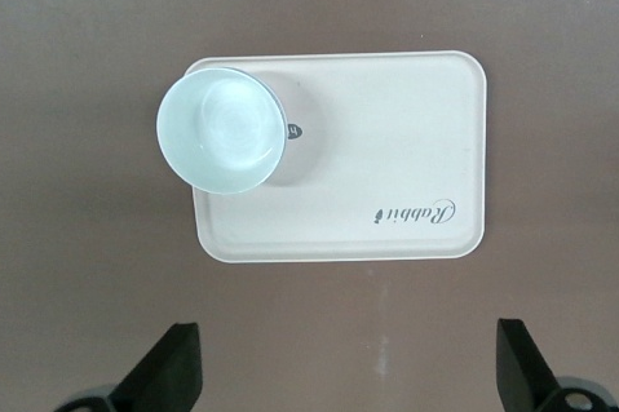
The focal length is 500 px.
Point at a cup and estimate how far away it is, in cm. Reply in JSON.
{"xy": [221, 122], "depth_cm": 50.3}
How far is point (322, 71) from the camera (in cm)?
50.8
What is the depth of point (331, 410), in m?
0.597
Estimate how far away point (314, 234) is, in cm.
54.6
